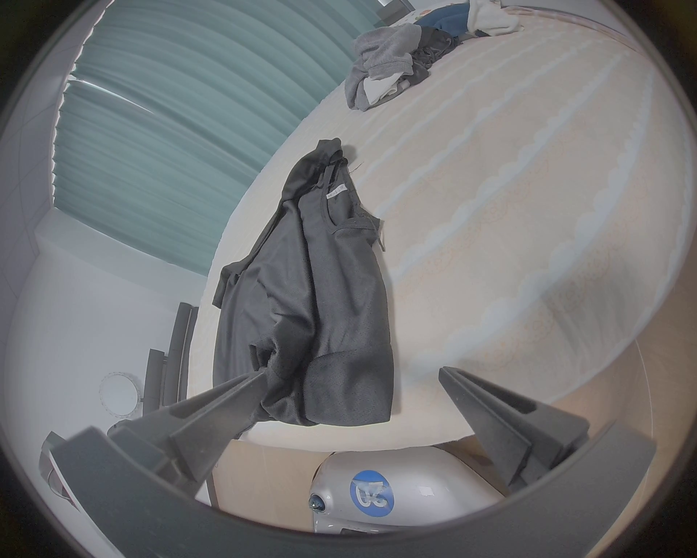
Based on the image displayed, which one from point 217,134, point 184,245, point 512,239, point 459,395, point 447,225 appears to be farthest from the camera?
point 184,245

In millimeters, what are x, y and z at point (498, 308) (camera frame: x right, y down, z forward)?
(90, 18, 94)

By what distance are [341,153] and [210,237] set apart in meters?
2.207

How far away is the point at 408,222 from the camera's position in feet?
0.528

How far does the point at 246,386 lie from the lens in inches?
2.81

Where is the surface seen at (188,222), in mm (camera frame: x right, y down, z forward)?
(-1696, -600, 1577)

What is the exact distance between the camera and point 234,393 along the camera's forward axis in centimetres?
6.3

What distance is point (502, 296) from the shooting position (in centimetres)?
9.4

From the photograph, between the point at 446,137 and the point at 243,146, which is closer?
the point at 446,137

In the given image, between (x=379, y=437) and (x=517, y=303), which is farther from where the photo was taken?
(x=379, y=437)

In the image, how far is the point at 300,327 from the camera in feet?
0.595

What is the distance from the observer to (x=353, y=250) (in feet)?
0.588

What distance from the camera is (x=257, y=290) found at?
0.333 m

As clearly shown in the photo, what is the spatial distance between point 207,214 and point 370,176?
2.077 meters

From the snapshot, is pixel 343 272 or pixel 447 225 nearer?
pixel 447 225

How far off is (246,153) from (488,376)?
1854 millimetres

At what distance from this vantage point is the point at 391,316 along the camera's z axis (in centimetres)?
14.2

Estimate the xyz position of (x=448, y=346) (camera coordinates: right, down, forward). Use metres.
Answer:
(0.064, 0.043, 0.107)

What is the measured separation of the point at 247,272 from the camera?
0.416 metres

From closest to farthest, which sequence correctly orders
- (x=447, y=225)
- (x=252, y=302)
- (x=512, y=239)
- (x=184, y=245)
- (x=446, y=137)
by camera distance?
(x=512, y=239)
(x=447, y=225)
(x=446, y=137)
(x=252, y=302)
(x=184, y=245)

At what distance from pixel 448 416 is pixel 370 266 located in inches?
5.15

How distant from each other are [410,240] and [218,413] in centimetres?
16.6

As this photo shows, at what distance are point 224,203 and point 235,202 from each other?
11.0cm
